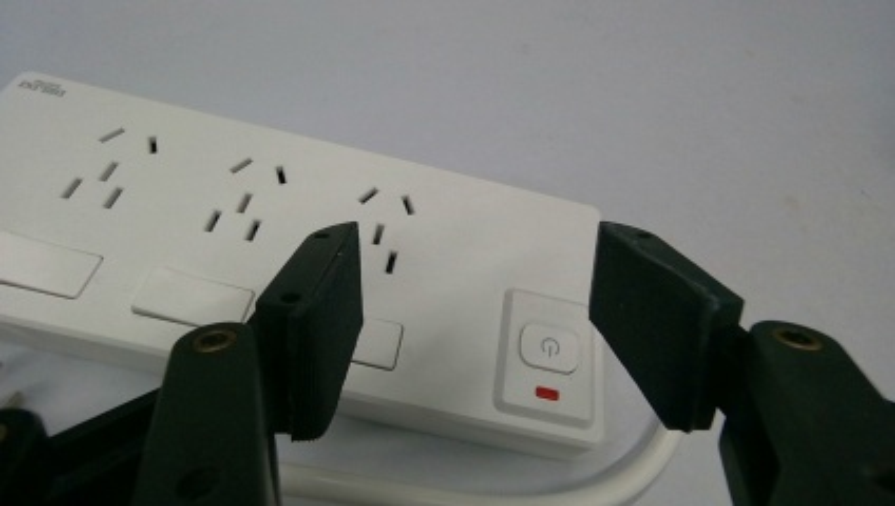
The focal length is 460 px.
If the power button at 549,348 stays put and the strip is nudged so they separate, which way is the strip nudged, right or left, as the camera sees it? left
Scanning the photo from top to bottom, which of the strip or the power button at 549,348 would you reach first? the strip
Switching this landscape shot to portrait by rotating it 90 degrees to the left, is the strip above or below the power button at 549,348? below
